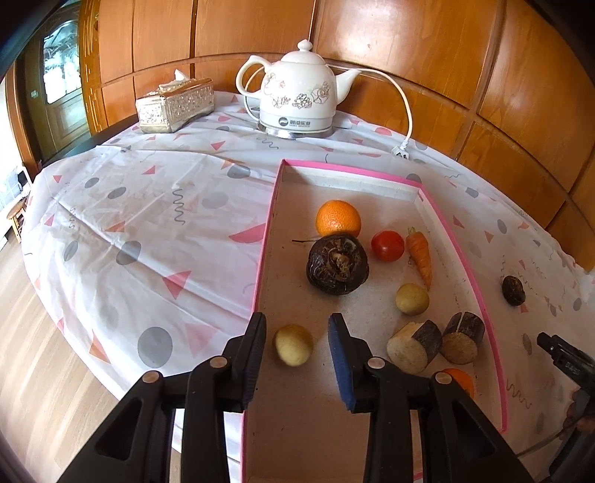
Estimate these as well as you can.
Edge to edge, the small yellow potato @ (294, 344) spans 2.2 cm.
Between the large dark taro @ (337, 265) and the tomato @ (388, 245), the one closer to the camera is the large dark taro.
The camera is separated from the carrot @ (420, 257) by 19.2 cm.
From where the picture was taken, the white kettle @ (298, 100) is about 31.3 cm away.
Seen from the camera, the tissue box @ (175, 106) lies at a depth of 34.5 cm.
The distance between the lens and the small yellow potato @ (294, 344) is 11.8 cm.
